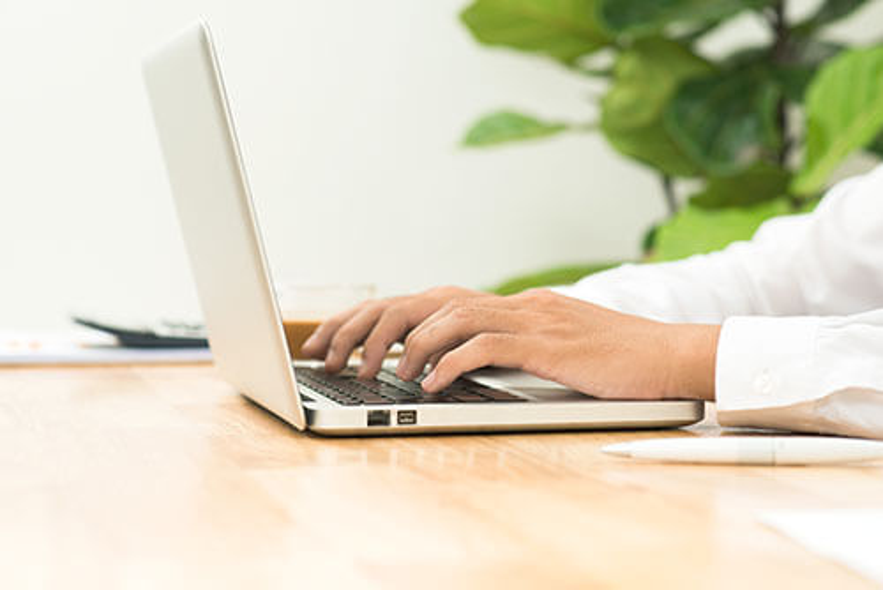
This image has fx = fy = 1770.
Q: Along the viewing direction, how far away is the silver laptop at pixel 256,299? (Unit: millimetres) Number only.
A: 873
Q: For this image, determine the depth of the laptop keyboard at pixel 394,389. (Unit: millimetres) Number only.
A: 980
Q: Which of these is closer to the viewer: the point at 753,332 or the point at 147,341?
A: point at 753,332
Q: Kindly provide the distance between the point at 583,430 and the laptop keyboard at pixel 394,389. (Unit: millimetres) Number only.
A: 113
